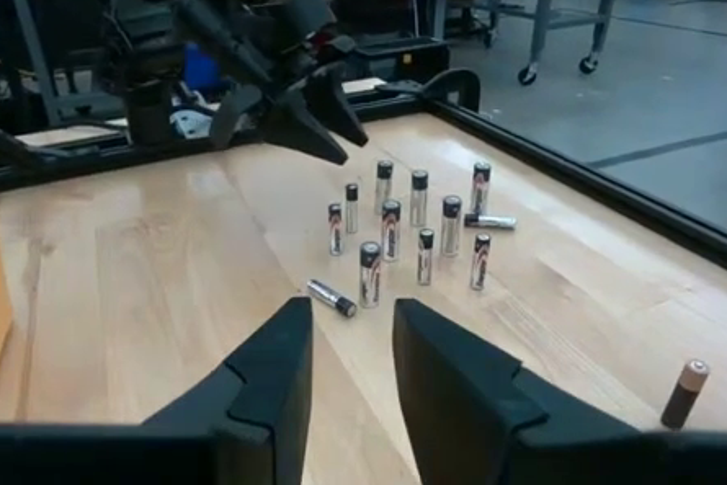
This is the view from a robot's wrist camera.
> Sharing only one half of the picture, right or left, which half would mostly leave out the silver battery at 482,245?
left
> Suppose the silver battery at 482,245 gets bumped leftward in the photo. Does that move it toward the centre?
yes
